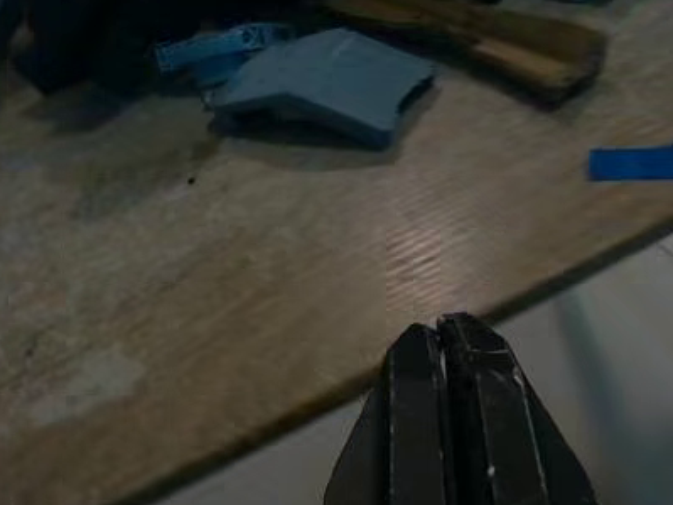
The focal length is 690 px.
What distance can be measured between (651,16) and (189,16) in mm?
184

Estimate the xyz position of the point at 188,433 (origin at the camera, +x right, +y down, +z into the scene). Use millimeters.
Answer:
(-33, 41, 159)

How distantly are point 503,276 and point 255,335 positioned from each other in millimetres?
64

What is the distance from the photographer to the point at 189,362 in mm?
175

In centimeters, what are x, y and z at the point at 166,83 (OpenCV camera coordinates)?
(-6.9, -7.0, 29.2)

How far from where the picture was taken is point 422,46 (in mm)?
268

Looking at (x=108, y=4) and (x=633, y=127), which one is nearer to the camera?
(x=633, y=127)

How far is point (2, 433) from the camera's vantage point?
0.172 meters

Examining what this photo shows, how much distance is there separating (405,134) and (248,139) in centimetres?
5.7

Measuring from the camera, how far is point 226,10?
0.310 meters

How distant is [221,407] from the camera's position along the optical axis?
0.533 feet

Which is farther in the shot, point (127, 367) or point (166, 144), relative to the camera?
point (166, 144)

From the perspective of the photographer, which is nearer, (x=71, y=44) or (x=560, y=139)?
(x=560, y=139)

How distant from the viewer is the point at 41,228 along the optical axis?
0.235m

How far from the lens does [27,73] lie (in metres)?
0.298

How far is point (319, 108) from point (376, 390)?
0.511ft

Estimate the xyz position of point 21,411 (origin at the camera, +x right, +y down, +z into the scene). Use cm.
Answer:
(-7.7, 3.9, 17.6)

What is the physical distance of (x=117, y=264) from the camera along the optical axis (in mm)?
211

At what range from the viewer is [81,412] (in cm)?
17.1

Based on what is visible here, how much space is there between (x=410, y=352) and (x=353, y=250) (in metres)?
0.100

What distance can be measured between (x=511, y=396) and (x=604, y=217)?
0.369ft
